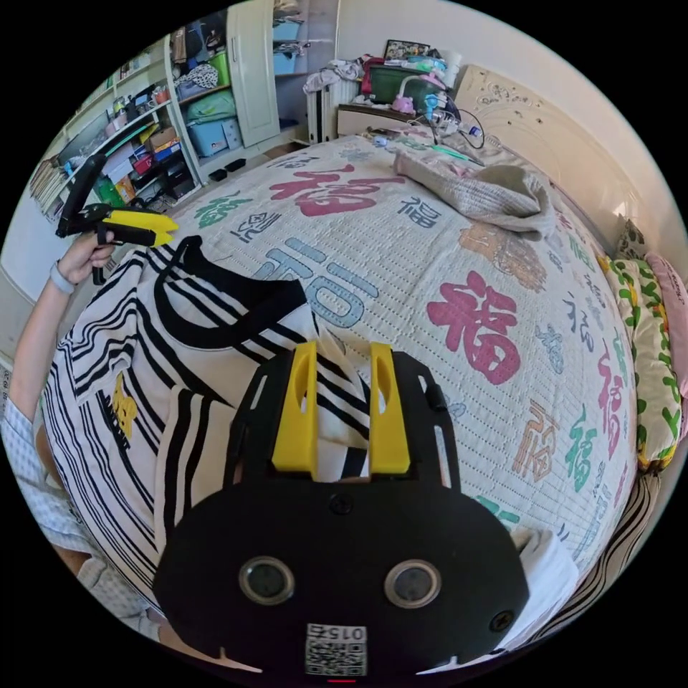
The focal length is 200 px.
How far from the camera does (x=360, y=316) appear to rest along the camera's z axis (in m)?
0.199

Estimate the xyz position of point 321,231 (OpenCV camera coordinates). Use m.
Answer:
(-0.033, -0.165, 0.251)

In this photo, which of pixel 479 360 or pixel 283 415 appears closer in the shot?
pixel 283 415

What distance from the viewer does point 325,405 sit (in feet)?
0.512

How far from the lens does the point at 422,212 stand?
0.286m

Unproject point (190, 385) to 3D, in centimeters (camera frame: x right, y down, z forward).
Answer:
(-14.3, 3.3, 15.2)

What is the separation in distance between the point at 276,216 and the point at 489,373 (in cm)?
36.1

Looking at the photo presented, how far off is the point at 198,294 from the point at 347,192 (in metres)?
0.306

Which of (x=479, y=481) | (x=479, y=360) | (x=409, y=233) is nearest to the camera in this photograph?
(x=479, y=481)

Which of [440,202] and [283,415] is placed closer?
[283,415]

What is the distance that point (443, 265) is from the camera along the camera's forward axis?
0.235 m

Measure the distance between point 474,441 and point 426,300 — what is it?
15.5 centimetres

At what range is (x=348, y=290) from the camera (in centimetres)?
21.1

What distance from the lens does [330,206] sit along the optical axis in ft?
0.916

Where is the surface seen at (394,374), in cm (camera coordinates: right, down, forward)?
(2.3, 1.1, 9.3)

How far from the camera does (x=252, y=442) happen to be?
0.212 feet

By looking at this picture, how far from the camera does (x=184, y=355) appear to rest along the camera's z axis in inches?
6.41

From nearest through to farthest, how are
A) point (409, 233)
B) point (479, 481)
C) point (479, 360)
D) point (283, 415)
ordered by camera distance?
point (283, 415) < point (479, 481) < point (479, 360) < point (409, 233)

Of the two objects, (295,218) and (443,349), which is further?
(295,218)

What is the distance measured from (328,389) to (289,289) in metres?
0.099

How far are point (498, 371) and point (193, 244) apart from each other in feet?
1.415

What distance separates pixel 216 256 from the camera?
226 mm

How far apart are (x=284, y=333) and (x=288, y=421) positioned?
114 mm
